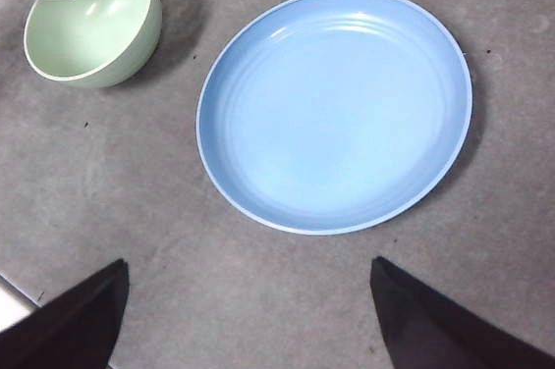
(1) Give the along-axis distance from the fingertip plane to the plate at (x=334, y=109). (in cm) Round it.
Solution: 23 cm
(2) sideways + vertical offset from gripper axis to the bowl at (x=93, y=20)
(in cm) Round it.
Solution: left: 16 cm, up: 5 cm
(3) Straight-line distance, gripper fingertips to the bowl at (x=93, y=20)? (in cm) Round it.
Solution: 41 cm
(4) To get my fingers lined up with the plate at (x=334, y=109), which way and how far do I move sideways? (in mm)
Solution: right: 67 mm
